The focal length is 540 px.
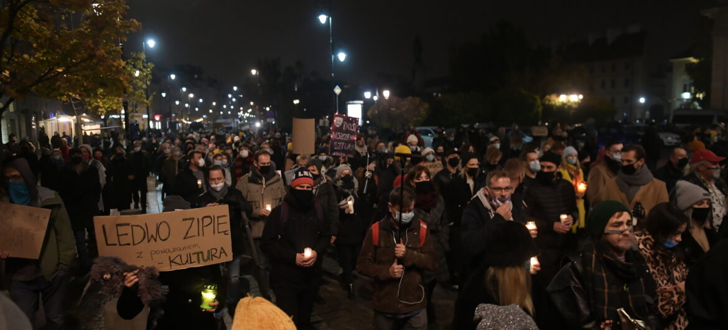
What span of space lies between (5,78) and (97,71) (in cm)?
146

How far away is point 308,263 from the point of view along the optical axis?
5.25 meters

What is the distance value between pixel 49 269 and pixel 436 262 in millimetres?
3661

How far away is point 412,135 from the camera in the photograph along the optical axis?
38.6ft

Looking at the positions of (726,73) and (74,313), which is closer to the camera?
(74,313)

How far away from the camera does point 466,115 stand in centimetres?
5319

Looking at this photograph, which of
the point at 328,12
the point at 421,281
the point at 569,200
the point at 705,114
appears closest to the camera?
the point at 421,281

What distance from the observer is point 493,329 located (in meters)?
2.58

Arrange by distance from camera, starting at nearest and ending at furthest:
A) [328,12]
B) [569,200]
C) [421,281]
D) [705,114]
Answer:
[421,281], [569,200], [328,12], [705,114]

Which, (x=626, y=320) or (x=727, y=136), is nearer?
(x=626, y=320)

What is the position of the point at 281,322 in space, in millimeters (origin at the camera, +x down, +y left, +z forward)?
(481, 252, 1646)

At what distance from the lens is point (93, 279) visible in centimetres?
405

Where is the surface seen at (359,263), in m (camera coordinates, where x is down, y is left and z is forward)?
(0.85, 0.04, 4.68)

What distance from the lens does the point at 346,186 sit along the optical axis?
843 centimetres

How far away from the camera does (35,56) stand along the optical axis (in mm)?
9656

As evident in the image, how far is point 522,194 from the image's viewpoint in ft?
21.8

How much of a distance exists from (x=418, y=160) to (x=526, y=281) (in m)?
7.82

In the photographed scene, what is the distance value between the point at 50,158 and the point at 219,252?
7.91m

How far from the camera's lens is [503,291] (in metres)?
3.28

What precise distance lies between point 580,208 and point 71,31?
9253 mm

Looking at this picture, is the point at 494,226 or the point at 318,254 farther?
the point at 318,254

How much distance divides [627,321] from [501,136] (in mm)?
14985

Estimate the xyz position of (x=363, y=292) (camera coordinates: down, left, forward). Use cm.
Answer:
(180, 0, 759)
